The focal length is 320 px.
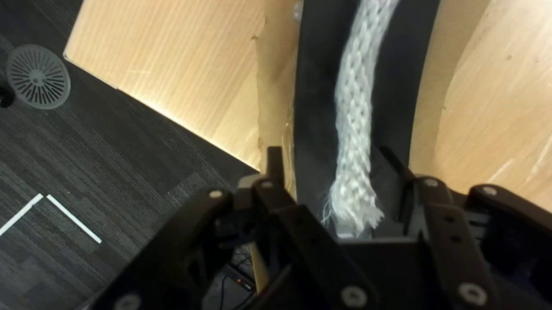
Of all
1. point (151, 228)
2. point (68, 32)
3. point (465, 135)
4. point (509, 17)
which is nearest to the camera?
point (509, 17)

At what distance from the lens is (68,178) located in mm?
1303

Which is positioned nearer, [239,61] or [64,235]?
[239,61]

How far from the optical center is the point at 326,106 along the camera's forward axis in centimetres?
16.9

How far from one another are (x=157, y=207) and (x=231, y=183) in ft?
1.12

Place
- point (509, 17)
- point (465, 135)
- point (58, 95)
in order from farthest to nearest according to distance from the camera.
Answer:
1. point (58, 95)
2. point (465, 135)
3. point (509, 17)

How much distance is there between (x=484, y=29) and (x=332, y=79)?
14.4 centimetres

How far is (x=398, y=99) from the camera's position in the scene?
166 mm

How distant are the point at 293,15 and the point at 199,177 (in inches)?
46.22

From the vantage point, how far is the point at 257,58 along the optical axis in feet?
0.60

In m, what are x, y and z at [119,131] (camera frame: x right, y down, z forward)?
(-0.610, -0.097, 1.222)

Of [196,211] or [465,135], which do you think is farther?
[465,135]

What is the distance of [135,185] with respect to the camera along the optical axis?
1.30 meters

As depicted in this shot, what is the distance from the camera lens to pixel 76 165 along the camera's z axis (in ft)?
4.20

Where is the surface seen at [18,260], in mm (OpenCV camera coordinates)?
(-1183, 475, 1450)

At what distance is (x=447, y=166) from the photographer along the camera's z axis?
0.860 feet

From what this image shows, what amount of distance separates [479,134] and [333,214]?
0.15 m

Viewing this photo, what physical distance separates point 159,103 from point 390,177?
0.19 meters

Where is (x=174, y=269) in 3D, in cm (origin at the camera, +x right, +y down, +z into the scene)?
(-2.6, 2.9, 8.1)

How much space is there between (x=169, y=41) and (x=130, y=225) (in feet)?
4.35

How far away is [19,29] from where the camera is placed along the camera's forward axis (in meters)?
1.10

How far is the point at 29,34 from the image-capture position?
3.622ft

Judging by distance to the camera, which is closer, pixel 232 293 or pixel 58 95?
pixel 58 95
